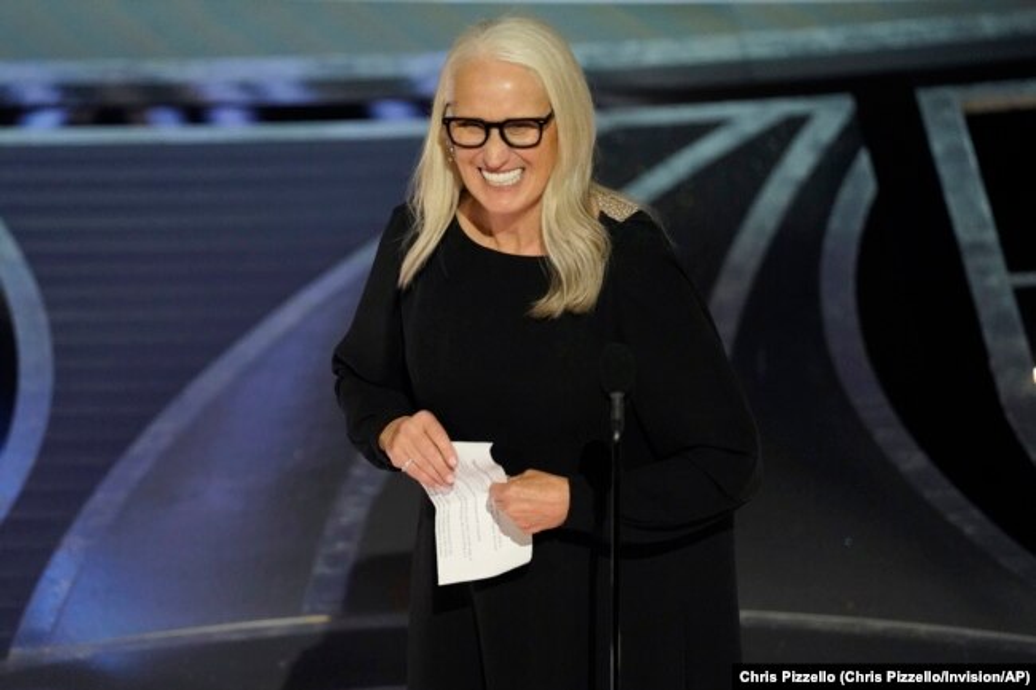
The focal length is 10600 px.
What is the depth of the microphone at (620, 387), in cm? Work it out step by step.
Opposite edges: (617, 343), (617, 443)
True span parallel to the image plane ≈ 12.6 cm
Span in pixels = 443 - 343 = 100 px
Distance = focal length * true span / span in pixels = 10600 * 12.6 / 100 = 1335.6 cm
